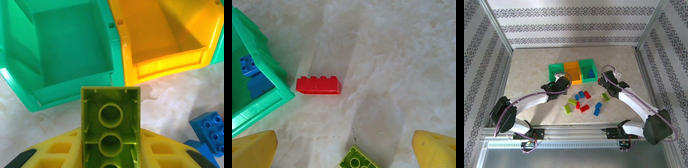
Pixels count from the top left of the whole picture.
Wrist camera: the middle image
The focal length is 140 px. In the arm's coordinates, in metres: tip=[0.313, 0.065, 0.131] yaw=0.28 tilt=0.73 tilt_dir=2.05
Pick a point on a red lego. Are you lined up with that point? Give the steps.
Red lego: pixel (318, 86)
Spot straight below the gripper: (358, 128)
Gap right in the image ≈ -0.054 m
Gap up in the image ≈ 0.061 m
Image right, in the arm's axes = (cos(yaw), sin(yaw)) = (cos(0.28), sin(0.28)) = (0.961, 0.276)
Image up, in the arm's axes = (-sin(yaw), cos(yaw)) = (-0.276, 0.961)
Move = gap right × image right + gap up × image up = -0.054 × (0.961, 0.276) + 0.061 × (-0.276, 0.961) = (-0.069, 0.044) m
Target = tip + move = (0.313, 0.065) + (-0.069, 0.044) = (0.244, 0.109) m
Length of the move = √((-0.069)² + 0.044²) = 0.082 m
Lined up (within 0.02 m)? 0.082 ≥ 0.02, so no
